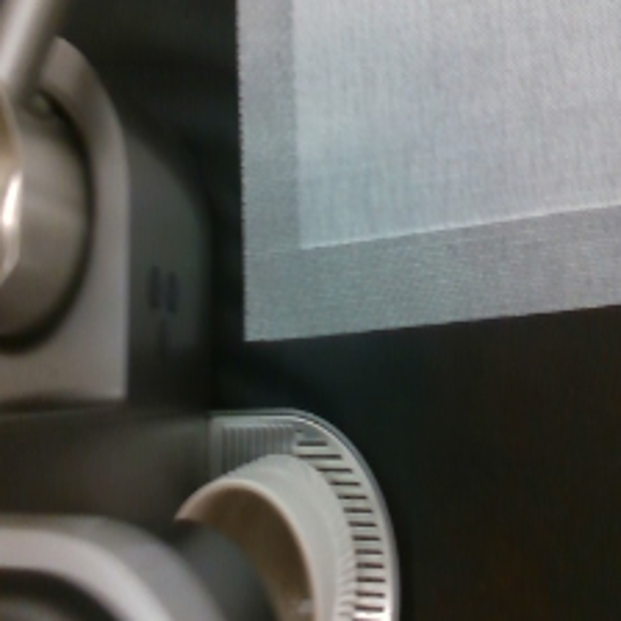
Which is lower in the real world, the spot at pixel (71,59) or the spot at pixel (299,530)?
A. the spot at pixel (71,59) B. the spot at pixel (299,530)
B
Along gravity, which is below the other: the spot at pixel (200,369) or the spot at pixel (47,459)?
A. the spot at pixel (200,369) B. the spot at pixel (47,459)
A
